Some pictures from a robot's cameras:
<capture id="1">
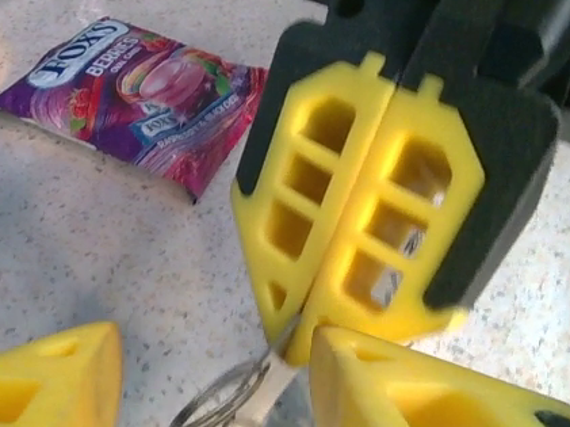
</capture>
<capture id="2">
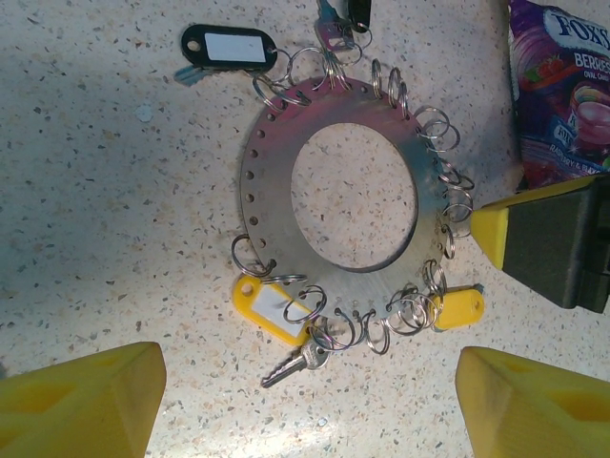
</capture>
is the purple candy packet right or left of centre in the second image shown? right
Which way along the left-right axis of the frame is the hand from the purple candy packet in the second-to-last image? right
